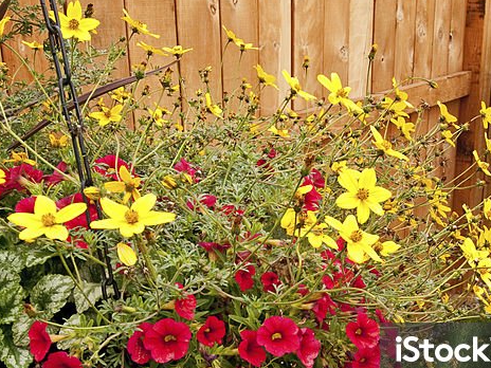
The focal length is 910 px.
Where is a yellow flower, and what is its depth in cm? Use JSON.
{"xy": [131, 216], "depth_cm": 63.5}
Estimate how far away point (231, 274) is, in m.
0.754
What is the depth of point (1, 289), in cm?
72.2
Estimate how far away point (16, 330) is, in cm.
69.1
